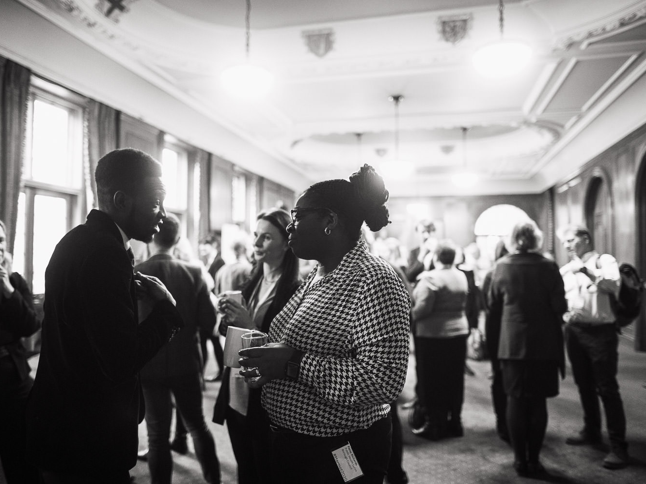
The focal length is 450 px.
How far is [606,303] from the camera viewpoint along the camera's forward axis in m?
3.07

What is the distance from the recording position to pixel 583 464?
10.1 feet

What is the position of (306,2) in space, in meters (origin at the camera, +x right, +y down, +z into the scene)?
(-0.16, -2.29, 4.30)

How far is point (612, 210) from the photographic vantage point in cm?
796

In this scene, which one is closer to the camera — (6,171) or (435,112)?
(6,171)

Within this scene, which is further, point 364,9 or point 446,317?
point 364,9

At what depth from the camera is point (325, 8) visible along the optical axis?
4423mm

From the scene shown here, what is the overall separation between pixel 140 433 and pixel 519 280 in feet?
10.1

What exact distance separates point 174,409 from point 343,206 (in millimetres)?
3610

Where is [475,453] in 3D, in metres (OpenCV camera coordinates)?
(1.10, 1.53, 3.28)

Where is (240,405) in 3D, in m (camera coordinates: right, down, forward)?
(-0.36, 0.71, 1.94)

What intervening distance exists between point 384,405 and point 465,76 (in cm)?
550

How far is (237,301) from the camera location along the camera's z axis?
181 centimetres

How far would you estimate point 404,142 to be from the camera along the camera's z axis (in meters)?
10.2

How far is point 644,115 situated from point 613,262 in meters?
4.59

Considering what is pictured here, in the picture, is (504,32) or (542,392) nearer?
(542,392)

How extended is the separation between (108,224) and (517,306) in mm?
2495

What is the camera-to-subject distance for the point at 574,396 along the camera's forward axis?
4.57 m

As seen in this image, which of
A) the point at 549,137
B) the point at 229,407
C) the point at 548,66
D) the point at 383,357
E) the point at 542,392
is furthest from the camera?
the point at 549,137

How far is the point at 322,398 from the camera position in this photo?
1243 mm

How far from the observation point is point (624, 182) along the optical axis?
7397 millimetres

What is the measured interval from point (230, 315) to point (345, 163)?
34.0ft

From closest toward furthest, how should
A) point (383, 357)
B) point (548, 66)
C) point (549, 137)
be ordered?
point (383, 357) < point (548, 66) < point (549, 137)
